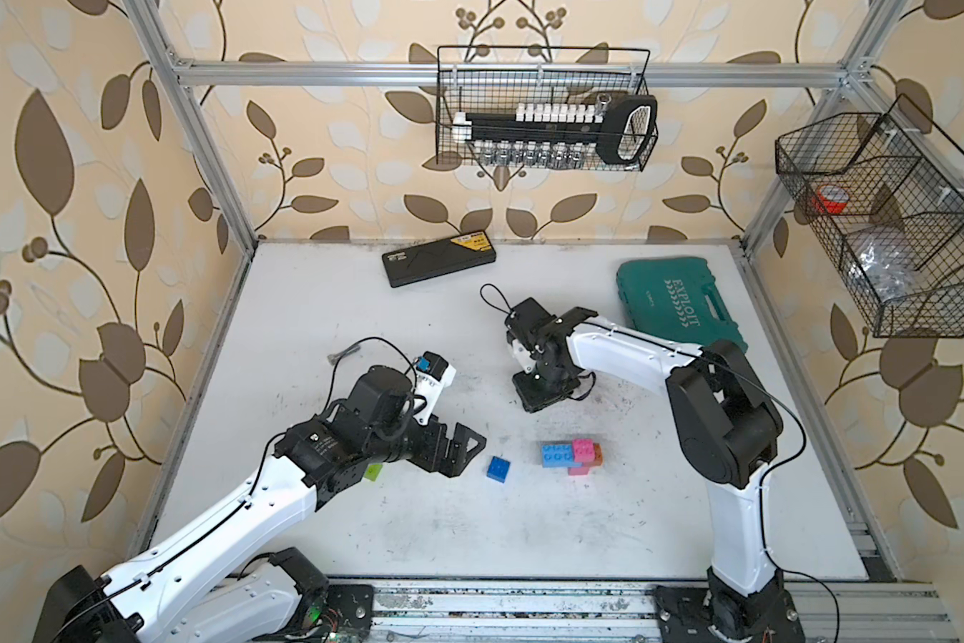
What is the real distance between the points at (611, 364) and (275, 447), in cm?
40.1
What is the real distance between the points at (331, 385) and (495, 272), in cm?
62.2
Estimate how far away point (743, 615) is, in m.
0.651
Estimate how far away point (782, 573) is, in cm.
65.6
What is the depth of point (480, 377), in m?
1.010
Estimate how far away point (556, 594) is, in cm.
78.4
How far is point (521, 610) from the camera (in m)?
0.767
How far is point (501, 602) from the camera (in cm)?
76.8
